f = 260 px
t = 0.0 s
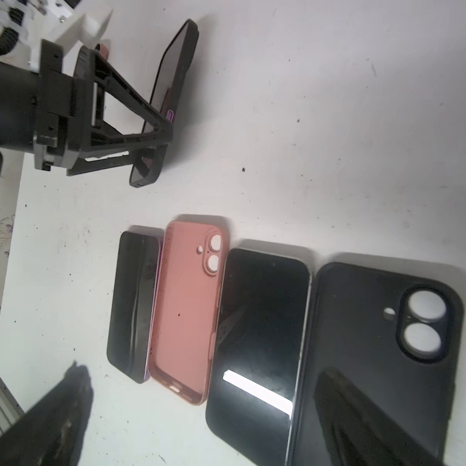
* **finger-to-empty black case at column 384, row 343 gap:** 12.9 centimetres
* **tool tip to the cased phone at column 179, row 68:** 25.1 centimetres
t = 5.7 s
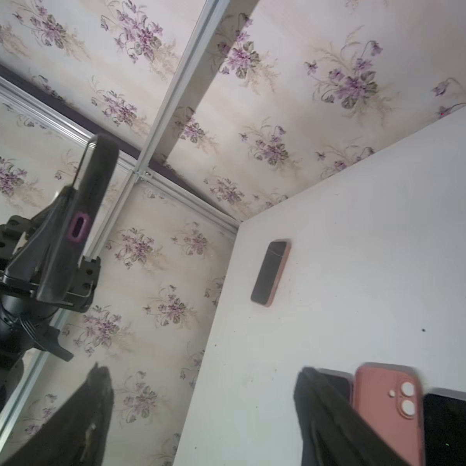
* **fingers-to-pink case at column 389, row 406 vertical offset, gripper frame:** 22.2 centimetres down
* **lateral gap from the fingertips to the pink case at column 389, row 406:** 22.1 centimetres to the right
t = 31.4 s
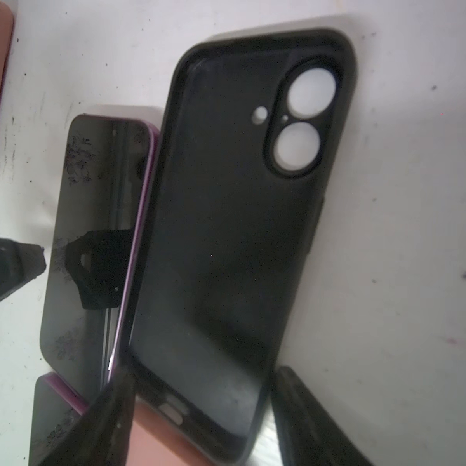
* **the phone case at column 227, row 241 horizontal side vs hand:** right
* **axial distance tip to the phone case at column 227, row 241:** 3.2 centimetres
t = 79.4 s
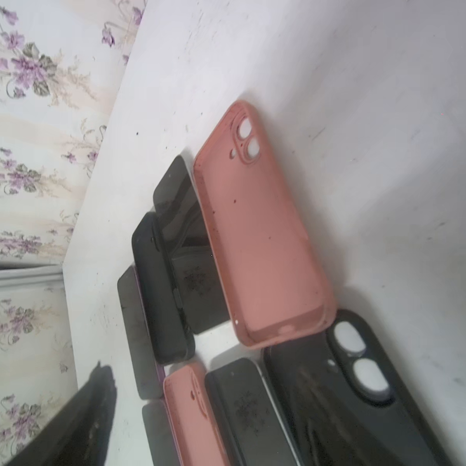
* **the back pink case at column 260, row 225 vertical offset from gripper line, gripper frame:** 0.8 centimetres up
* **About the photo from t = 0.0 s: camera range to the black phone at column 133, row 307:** 29.0 centimetres
